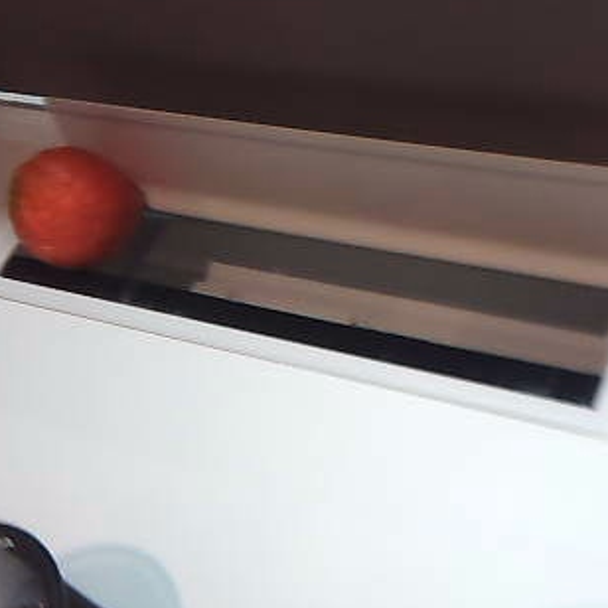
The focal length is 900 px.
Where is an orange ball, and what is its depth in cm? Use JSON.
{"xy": [77, 208], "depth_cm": 51.8}
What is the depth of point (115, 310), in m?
0.52
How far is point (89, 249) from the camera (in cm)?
53.2
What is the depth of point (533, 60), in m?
0.43
